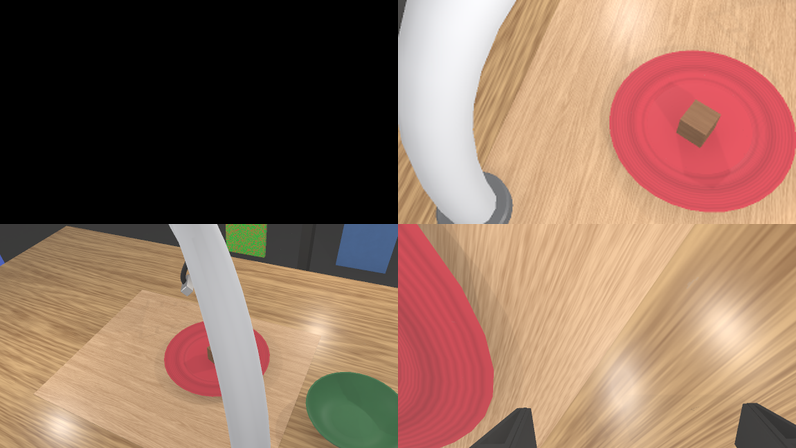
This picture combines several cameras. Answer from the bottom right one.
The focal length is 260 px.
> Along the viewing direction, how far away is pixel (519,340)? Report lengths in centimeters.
12.1 centimeters
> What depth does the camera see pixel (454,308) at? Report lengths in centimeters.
9.0 centimeters
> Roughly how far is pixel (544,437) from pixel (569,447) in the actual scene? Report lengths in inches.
1.0 inches
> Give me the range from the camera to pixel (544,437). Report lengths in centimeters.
19.2 centimeters
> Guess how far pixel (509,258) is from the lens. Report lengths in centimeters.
9.2 centimeters
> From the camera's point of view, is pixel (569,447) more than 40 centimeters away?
no
